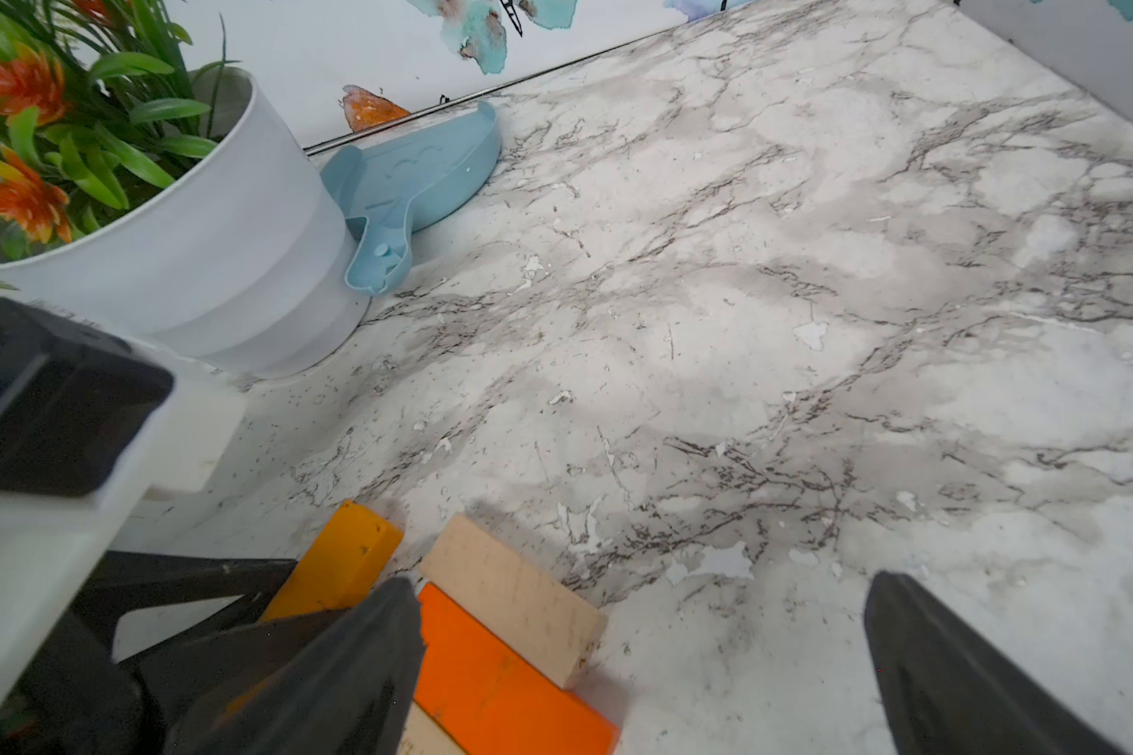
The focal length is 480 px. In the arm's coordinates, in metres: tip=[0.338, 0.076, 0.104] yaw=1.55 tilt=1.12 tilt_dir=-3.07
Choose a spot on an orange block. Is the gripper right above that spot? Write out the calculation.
Orange block: at (504, 712)
Where the gripper would land: (685, 659)
Error right in the image ≈ -0.062 m
Error up in the image ≈ -0.014 m
Image right, in the arm's axes = (cos(yaw), sin(yaw)) = (cos(1.55), sin(1.55)) = (0.021, 1.000)
Image up, in the arm's axes = (-sin(yaw), cos(yaw)) = (-1.000, 0.021)
Move = error right × image right + error up × image up = -0.062 × (0.021, 1.000) + (-0.014) × (-1.000, 0.021) = (0.013, -0.062) m
Goal = tip + move = (0.338, 0.076) + (0.013, -0.062) = (0.351, 0.014) m
Distance to move = √(0.013² + (-0.062)²) = 0.063 m
Lined up (within 0.02 m)? 0.063 ≥ 0.02, so no
